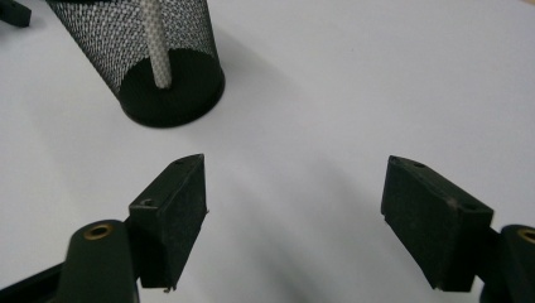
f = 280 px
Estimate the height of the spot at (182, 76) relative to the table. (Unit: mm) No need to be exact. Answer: Roughly 21 mm.
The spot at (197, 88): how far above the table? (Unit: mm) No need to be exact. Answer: Roughly 15 mm.
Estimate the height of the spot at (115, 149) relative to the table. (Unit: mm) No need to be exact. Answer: Roughly 0 mm.
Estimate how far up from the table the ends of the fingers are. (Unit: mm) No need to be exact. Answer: Roughly 61 mm.
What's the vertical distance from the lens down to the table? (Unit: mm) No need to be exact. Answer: Roughly 160 mm.
